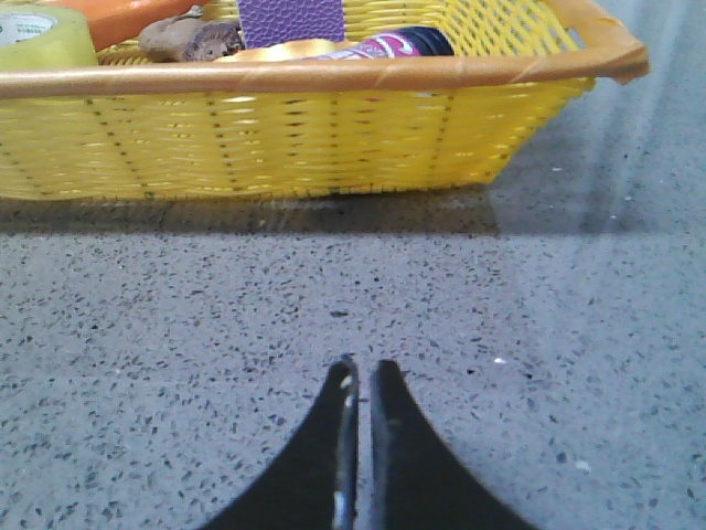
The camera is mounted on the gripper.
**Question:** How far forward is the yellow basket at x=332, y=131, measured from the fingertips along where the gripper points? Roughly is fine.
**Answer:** ~4 in

